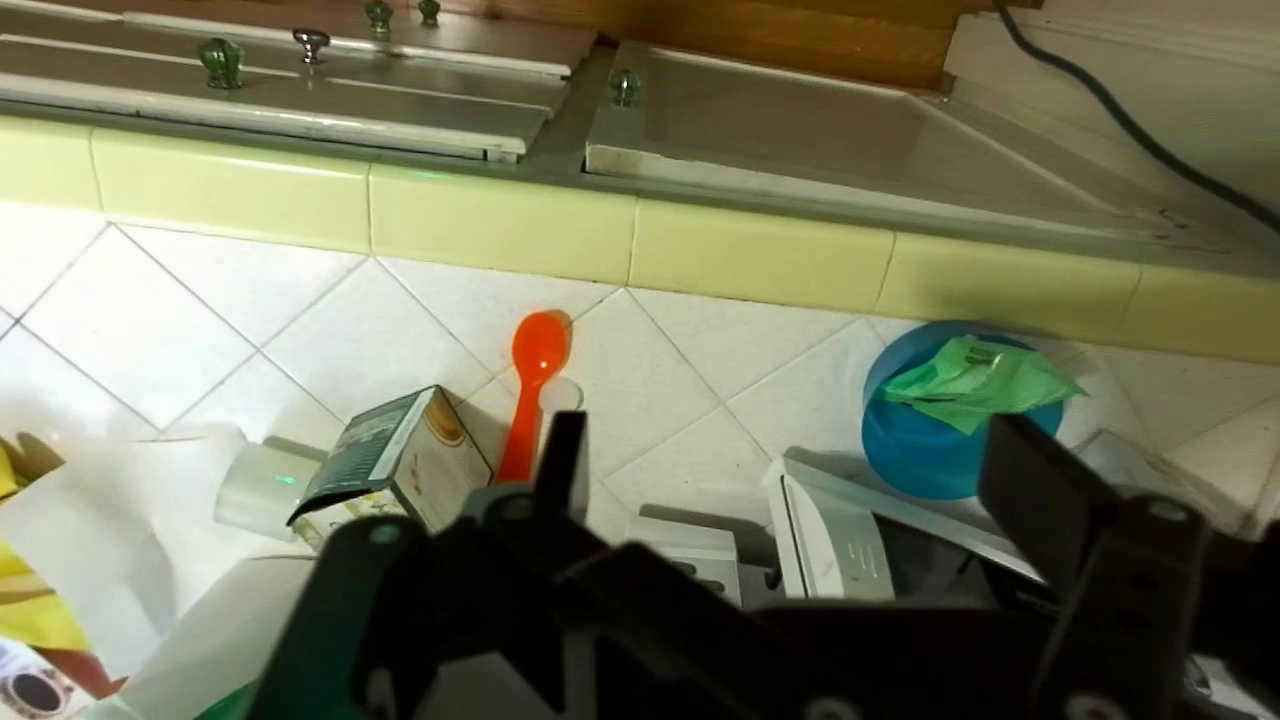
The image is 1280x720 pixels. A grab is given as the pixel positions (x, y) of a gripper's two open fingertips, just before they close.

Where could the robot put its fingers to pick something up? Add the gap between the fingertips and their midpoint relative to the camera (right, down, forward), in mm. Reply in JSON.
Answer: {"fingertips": [[914, 422], [1039, 334]], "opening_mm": 90, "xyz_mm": [206, 11, 459]}

